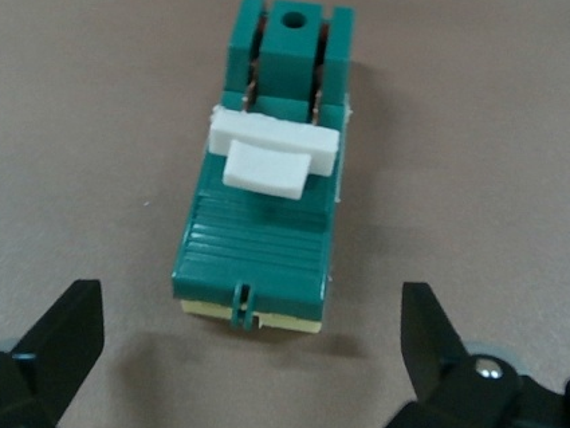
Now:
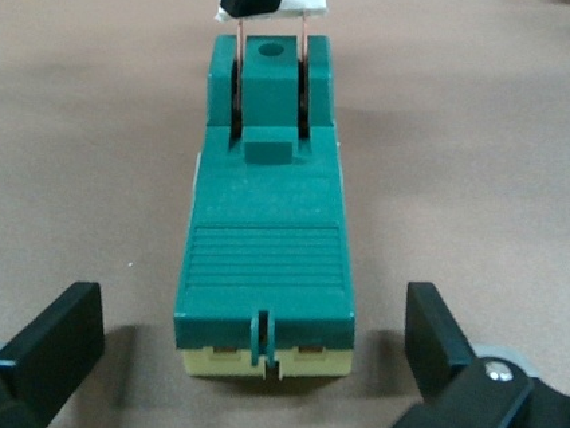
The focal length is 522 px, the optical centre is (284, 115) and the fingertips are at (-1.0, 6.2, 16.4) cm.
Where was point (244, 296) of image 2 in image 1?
[232, 268]
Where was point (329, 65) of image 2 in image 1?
[349, 43]
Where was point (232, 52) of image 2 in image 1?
[256, 20]
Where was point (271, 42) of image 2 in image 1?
[296, 10]
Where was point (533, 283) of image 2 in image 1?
[532, 269]
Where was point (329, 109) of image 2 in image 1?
[341, 89]
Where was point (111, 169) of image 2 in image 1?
[139, 105]
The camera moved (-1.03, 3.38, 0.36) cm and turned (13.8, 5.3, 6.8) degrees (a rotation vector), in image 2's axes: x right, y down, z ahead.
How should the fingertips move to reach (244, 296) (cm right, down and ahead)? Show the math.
Match in image 1: (232, 268)
Lens distortion: small
Without the rotation = (232, 268) rotated by (-13.8, -5.3, -6.8) degrees = (203, 430)
Parallax in y = 430 − 296 = 134 px
Pixels from centre = 430 − 115 = 315 px
Depth = (focal length × move down − pixels from centre × move ahead) ÷ parallax = (522 × 3.38 − 315 × 0.36) ÷ 134 = (1764.36 − 113.4) ÷ 134 = 1650.96 ÷ 134 = 12.3 cm
Right of the camera = (x − centre x) × depth ÷ focal length = (244 − 284) × 12.3 ÷ 522 = -0.9 cm
Down from the camera = (y − centre y) × depth ÷ focal length = (296 − 115) × 12.3 ÷ 522 = 4.3 cm
From the fingertips = (right, down, depth) − fingertips = (-0.9, 4.3, 12.3) − (-1.0, 6.2, 16.4) = (0.1, -1.9, -4.1) cm
Between the fingers? no
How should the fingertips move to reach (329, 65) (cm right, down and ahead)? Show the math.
Match in image 1: (349, 43)
Lens distortion: small
Without the rotation = (349, 43) rotated by (-13.8, -5.3, -6.8) degrees = (299, 165)
Parallax in y = 165 − 65 = 100 px
Pixels from centre = 165 − 115 = 50 px
Depth = (focal length × move down − pixels from centre × move ahead) ÷ parallax = (522 × 3.38 − 50 × 0.36) ÷ 100 = (1764.36 − 18) ÷ 100 = 1746.36 ÷ 100 = 17.5 cm
Right of the camera = (x − centre x) × depth ÷ focal length = (329 − 284) × 17.5 ÷ 522 = 1.5 cm
Down from the camera = (y − centre y) × depth ÷ focal length = (65 − 115) × 17.5 ÷ 522 = -1.7 cm
From the fingertips = (right, down, depth) − fingertips = (1.5, -1.7, 17.5) − (-1.0, 6.2, 16.4) = (2.5, -7.9, 1.1) cm
Between the fingers? no
